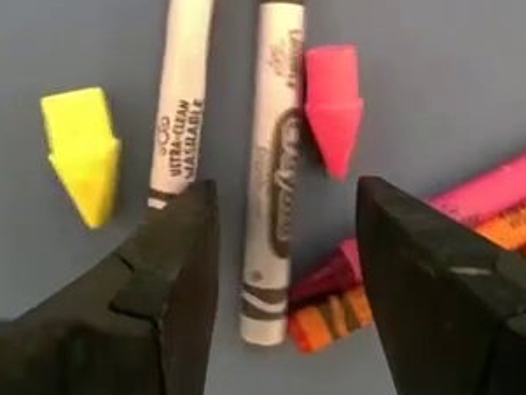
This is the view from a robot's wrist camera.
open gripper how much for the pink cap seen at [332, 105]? about 11 millimeters
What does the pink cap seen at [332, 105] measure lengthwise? about 26 millimeters
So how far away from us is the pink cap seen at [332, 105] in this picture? about 106 millimeters
